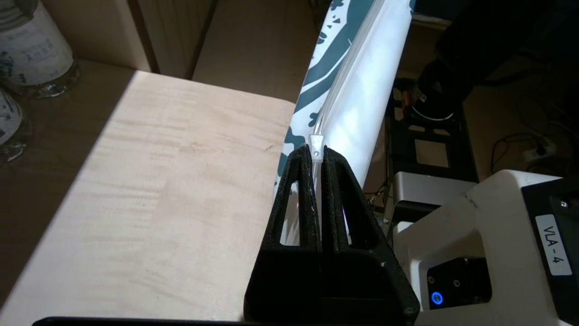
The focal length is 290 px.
Give me the depth of the spot at column 303, row 113.
Estimated at 18.2 cm.
Give me the depth of the spot at column 24, row 177.
Estimated at 26.3 cm.
Give me the depth of the spot at column 38, row 260.
Estimated at 23.3 cm.
Give me the depth of the spot at column 497, row 156.
Estimated at 134.4 cm.
Give me the depth of the spot at column 502, row 290.
Estimated at 22.5 cm.
